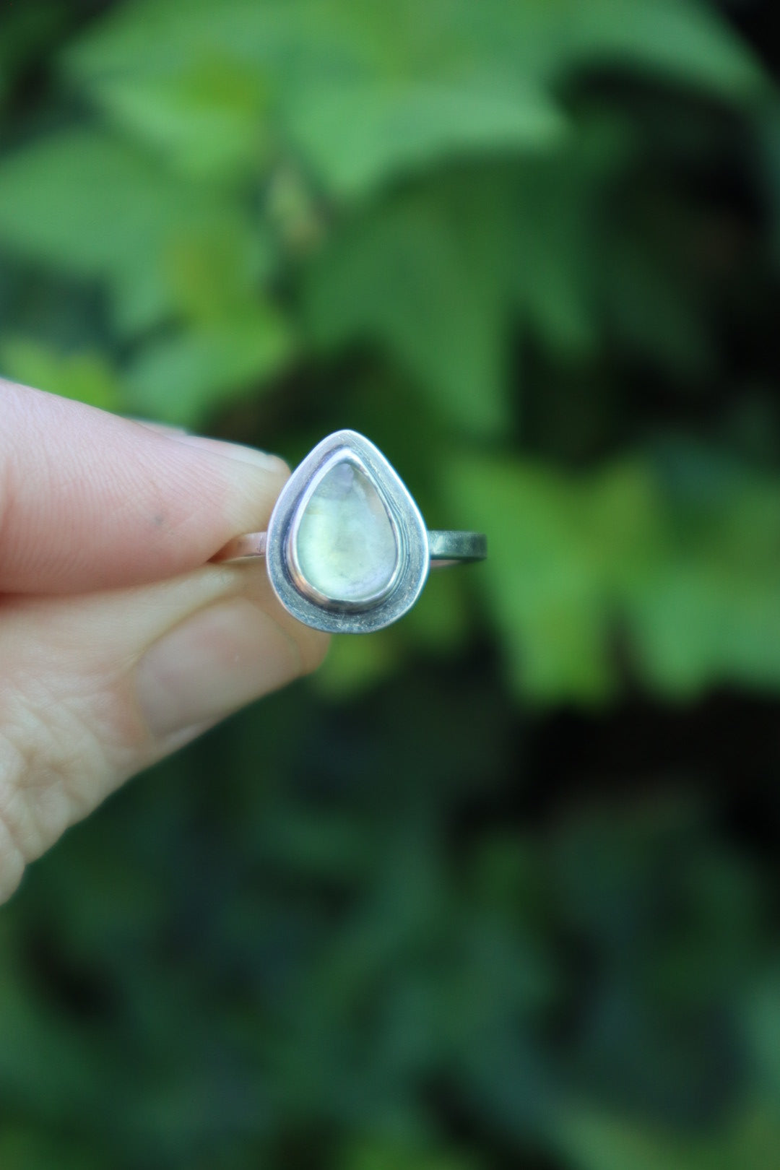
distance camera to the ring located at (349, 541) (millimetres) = 133
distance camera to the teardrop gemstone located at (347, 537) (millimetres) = 133
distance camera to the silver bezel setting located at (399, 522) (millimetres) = 132
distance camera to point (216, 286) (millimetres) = 182
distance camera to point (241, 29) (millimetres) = 193
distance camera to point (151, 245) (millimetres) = 191
